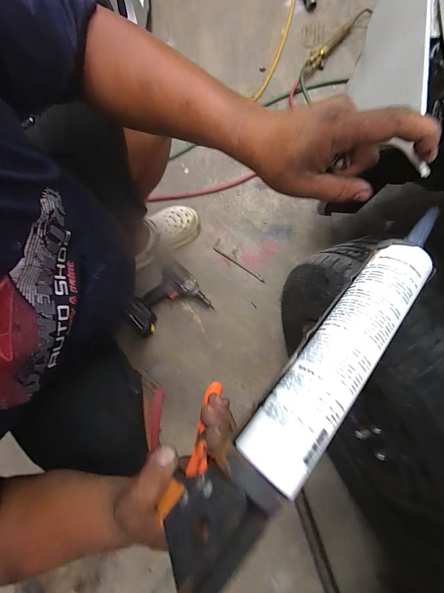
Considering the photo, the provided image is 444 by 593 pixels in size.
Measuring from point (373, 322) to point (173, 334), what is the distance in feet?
2.304

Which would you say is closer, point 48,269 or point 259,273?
point 48,269

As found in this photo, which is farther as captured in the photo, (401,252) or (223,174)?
(223,174)

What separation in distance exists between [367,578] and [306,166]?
36.98 inches

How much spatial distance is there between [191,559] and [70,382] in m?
0.391

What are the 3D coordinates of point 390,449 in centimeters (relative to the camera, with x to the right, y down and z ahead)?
(27.9, 25.4, 46.1)

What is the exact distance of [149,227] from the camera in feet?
2.648

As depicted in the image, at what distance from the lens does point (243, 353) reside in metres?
0.827

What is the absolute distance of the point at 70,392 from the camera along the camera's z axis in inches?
18.40

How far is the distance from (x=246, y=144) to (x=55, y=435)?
498 millimetres

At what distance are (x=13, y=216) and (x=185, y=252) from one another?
0.657 m

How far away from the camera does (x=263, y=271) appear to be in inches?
34.66

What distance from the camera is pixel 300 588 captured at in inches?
28.12

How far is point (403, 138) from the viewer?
8.36 inches

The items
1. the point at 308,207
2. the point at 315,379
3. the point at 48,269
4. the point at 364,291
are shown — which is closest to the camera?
the point at 315,379

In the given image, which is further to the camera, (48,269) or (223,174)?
(223,174)

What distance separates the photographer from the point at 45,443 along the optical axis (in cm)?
43.7

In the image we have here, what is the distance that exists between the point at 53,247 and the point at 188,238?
2.019 feet

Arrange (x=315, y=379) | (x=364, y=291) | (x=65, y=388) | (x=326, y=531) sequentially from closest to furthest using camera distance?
(x=315, y=379), (x=364, y=291), (x=65, y=388), (x=326, y=531)

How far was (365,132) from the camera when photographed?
21.7 centimetres

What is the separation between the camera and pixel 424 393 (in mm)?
268

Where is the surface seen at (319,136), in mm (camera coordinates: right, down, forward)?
(80, -132, 229)

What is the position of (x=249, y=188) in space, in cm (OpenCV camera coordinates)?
(9.3, -35.9, 92.6)
